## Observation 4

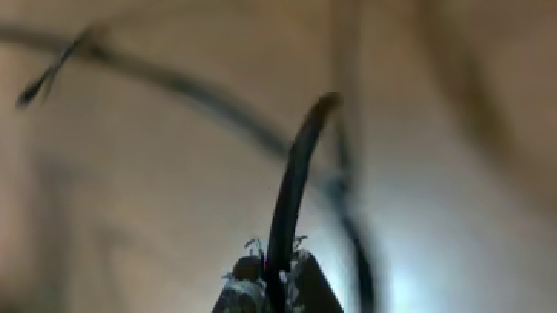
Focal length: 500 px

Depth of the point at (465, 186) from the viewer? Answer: 26.1 cm.
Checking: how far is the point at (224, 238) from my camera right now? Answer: 34.0 cm.
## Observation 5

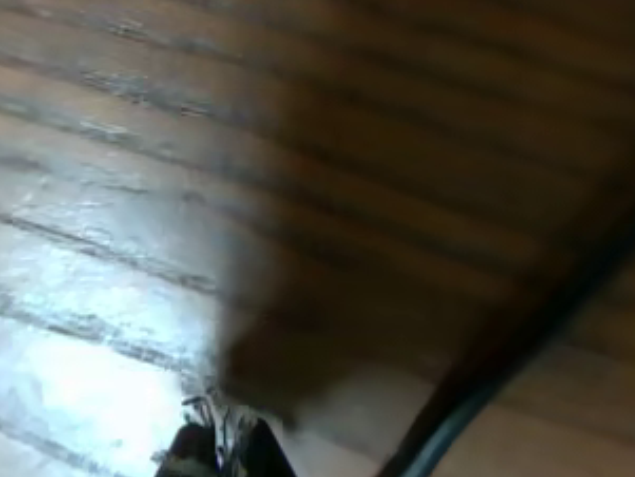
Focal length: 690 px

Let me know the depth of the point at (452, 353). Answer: 10.2 cm.
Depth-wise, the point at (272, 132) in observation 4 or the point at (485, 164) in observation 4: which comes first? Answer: The point at (485, 164) in observation 4.
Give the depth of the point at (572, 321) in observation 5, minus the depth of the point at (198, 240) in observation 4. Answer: -25.2 cm.
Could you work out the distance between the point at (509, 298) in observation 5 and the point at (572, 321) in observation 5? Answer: 0.9 cm.
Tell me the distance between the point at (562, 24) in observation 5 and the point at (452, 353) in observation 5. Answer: 4.6 cm.
